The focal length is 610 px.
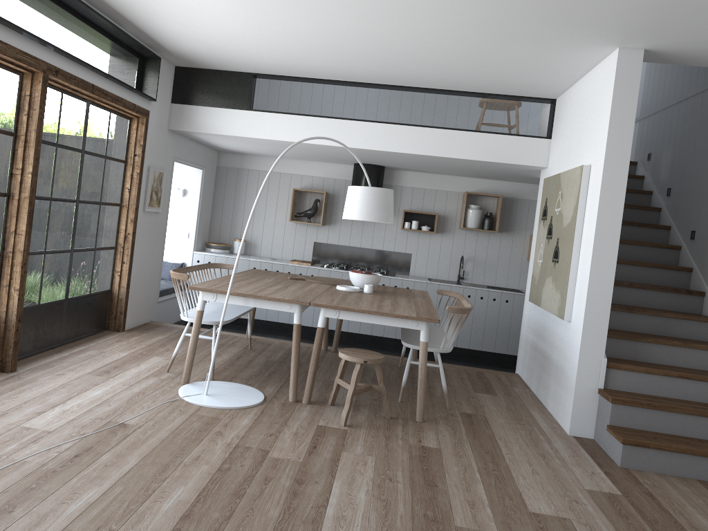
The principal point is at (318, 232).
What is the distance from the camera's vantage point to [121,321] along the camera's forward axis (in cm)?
615

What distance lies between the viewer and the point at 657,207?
6311mm

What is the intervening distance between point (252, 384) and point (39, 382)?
1546mm

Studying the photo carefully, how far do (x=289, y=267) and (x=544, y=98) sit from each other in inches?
143

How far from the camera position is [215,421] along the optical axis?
3.90 meters

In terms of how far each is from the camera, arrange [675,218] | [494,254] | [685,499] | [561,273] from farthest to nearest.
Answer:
[494,254], [675,218], [561,273], [685,499]

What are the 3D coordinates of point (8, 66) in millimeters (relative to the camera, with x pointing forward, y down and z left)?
(4175, -1139, 2123)

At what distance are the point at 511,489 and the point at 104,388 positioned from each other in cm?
276

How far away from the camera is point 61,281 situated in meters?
5.21

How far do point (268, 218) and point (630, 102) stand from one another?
5.10 meters

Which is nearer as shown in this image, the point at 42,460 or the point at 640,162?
the point at 42,460

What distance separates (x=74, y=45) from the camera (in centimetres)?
493

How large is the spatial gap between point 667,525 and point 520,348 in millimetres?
3281

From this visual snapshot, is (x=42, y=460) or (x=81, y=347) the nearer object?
(x=42, y=460)

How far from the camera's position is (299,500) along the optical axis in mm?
2939

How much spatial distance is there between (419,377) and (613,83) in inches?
100

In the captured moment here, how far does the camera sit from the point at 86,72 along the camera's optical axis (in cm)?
493

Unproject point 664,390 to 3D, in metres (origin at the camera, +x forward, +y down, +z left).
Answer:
(4.41, 1.14, -2.50)

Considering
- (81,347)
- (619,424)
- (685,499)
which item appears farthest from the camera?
(81,347)

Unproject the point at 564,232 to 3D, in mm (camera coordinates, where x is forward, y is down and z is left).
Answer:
(5041, -1, -2028)

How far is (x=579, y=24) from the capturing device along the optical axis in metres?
4.07

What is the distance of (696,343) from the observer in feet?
15.2

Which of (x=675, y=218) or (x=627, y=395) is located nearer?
(x=627, y=395)
